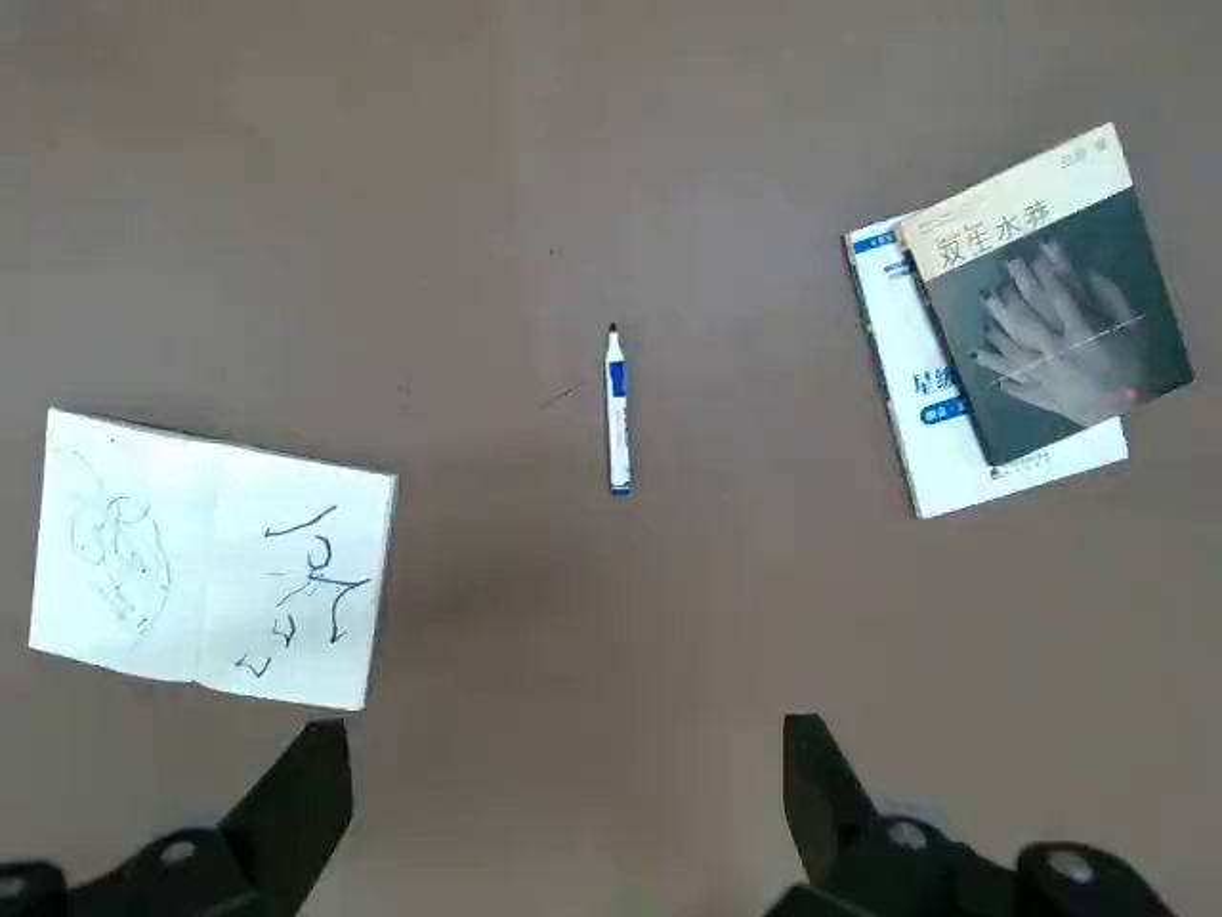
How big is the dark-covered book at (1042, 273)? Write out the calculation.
Real size ≈ 20.8 cm
Edge pixels: (1004, 172), (1099, 421)
Size in the image = √((1099 - 1004)² + (421 - 172)²) = 267 px
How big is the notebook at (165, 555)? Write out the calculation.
Real size ≈ 29.3 cm
Edge pixels: (39, 532), (379, 594)
Size in the image = √((379 - 39)² + (594 - 532)²) = 346 px
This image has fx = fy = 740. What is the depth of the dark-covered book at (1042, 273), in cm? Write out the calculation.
Depth = focal length · real size / size in the image = 740 · 20.8 / 267 = 57.6 cm
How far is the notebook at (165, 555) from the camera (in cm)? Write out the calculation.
Depth = focal length · real size / size in the image = 740 · 29.3 / 346 = 62.7 cm
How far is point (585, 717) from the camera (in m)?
0.65
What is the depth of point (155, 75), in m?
0.57
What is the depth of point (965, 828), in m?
0.66
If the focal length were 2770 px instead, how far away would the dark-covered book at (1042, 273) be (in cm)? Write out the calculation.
Depth = focal length · real size / size in the image = 2770 · 20.8 / 267 = 215.8 cm
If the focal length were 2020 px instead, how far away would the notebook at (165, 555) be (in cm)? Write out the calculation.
Depth = focal length · real size / size in the image = 2020 · 29.3 / 346 = 171.1 cm
